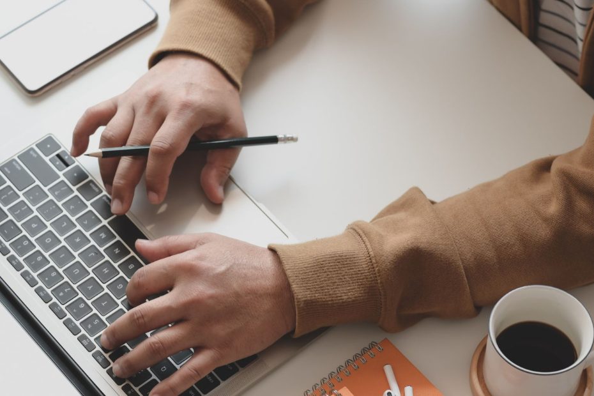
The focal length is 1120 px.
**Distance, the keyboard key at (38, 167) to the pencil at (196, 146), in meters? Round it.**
I'd say 0.14 m.

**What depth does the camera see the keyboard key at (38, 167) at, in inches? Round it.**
38 in or so.

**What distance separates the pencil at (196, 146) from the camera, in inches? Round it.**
That's 38 in.

